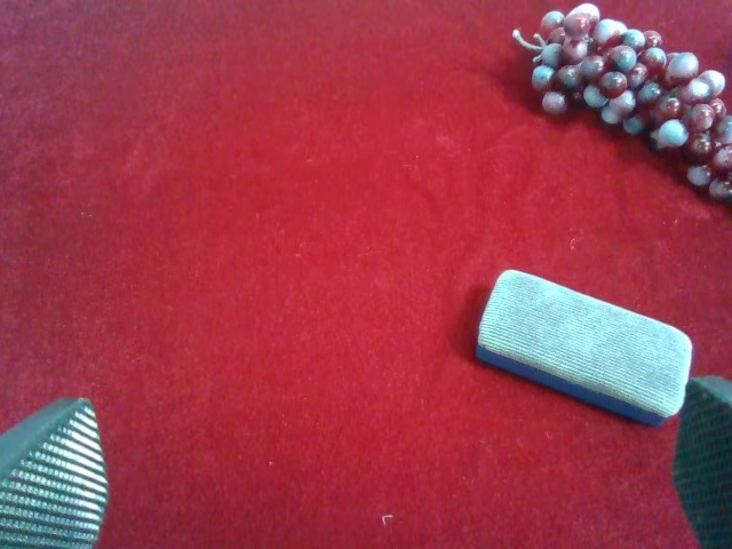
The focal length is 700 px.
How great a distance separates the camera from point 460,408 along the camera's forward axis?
1.287 ft

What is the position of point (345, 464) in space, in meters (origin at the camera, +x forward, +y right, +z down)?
(0.371, -0.013, 0.100)

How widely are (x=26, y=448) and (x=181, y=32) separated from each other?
52.2 cm

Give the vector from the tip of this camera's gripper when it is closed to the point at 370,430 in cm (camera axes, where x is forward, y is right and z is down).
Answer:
(26.2, -0.4, 5.7)

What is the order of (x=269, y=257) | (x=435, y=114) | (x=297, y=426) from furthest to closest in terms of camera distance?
(x=435, y=114)
(x=269, y=257)
(x=297, y=426)

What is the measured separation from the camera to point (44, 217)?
17.83 inches

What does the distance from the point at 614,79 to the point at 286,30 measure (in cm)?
25.9

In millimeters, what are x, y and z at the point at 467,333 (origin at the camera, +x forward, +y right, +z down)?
(419, 58, 34)

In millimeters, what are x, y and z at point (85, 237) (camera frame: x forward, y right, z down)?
(446, -181, -25)

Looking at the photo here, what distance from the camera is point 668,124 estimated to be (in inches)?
18.73

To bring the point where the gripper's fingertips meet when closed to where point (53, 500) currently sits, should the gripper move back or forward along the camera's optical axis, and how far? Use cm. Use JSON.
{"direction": "back", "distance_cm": 1.8}

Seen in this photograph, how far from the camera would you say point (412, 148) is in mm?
502

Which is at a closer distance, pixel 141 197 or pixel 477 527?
pixel 477 527

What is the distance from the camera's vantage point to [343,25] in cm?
57.4

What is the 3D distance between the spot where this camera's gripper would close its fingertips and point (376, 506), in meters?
0.257

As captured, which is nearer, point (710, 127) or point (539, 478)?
point (539, 478)

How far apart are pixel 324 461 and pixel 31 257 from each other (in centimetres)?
22.4

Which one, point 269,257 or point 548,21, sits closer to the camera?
point 269,257

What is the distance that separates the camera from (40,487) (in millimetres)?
98

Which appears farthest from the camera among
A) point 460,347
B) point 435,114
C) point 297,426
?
point 435,114

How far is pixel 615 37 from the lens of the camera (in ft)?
1.620

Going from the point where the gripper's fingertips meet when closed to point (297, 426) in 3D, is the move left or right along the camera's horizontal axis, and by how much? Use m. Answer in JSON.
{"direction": "left", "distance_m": 0.043}

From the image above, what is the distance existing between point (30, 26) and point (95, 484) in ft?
1.782

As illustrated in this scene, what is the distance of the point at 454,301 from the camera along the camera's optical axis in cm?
43.1

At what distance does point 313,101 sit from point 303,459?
274mm

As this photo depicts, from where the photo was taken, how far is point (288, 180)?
480mm

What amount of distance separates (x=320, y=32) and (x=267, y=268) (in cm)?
23.3
